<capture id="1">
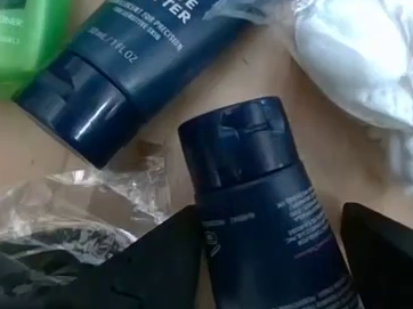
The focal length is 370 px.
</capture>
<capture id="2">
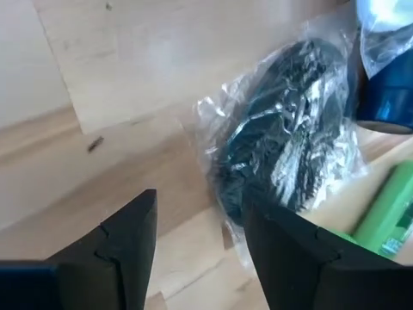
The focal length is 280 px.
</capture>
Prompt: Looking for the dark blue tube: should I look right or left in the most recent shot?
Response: right

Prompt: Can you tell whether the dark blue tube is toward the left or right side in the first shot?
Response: right

